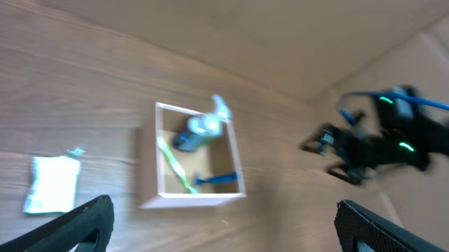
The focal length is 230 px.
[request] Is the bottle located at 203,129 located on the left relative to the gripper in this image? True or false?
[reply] true
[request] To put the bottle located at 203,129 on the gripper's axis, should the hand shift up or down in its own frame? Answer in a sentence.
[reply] In the gripper's frame, pointing straight at the bottle located at 203,129 requires the gripper to move down.
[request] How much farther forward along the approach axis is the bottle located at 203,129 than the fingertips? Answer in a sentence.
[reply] Along the tool axis, the bottle located at 203,129 sits beyond the tool tip by 14.5 inches.
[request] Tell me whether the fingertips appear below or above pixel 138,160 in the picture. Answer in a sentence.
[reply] The fingertips appear below pixel 138,160 in the picture.
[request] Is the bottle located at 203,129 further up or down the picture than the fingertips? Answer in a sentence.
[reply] The bottle located at 203,129 is further up in the picture.
